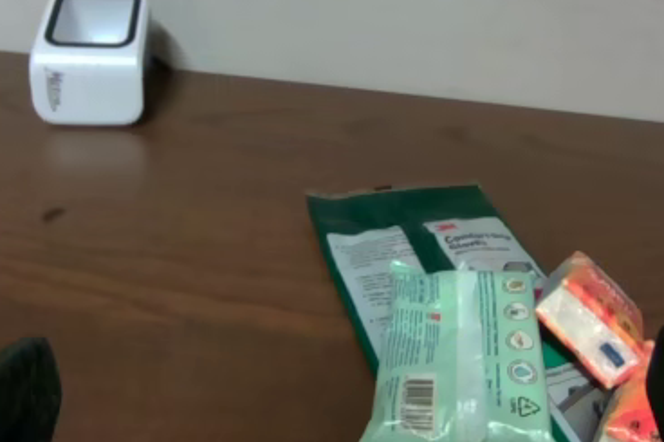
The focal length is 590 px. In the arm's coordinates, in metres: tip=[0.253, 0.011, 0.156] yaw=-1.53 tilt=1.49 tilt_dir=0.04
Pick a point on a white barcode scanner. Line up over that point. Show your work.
White barcode scanner: pixel (91, 53)
Spot straight below the gripper: below the picture
Offset right in the picture ≈ -0.200 m
Offset up in the picture ≈ 0.389 m
Picture right, in the arm's axes = (cos(yaw), sin(yaw)) = (cos(-1.53), sin(-1.53)) = (0.041, -0.999)
Picture up, in the arm's axes = (-sin(yaw), cos(yaw)) = (0.999, 0.041)
Move = offset right × picture right + offset up × picture up = -0.200 × (0.041, -0.999) + 0.389 × (0.999, 0.041) = (0.380, 0.216) m
Goal = tip + move = (0.253, 0.011) + (0.380, 0.216) = (0.633, 0.227) m
Distance to move = √(0.380² + 0.216²) = 0.437 m
Lined up to begin with (within 0.02 m)? 0.437 ≥ 0.02, so no
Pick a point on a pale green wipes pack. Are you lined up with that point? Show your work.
Pale green wipes pack: pixel (466, 377)
Spot straight below the gripper: below the picture
Offset right in the picture ≈ 0.064 m
Offset up in the picture ≈ 0.114 m
Picture right, in the arm's axes = (cos(yaw), sin(yaw)) = (cos(-1.53), sin(-1.53)) = (0.041, -0.999)
Picture up, in the arm's axes = (-sin(yaw), cos(yaw)) = (0.999, 0.041)
Move = offset right × picture right + offset up × picture up = 0.064 × (0.041, -0.999) + 0.114 × (0.999, 0.041) = (0.117, -0.059) m
Goal = tip + move = (0.253, 0.011) + (0.117, -0.059) = (0.370, -0.048) m
Distance to move = √(0.117² + (-0.059)²) = 0.131 m
Lined up (within 0.02 m)? 0.131 ≥ 0.02, so no
